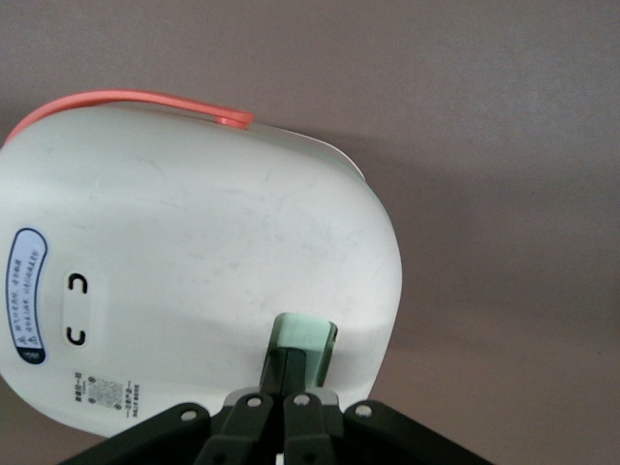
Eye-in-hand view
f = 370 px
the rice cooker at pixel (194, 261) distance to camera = 14.4 cm
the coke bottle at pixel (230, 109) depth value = No coke bottle visible
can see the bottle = False
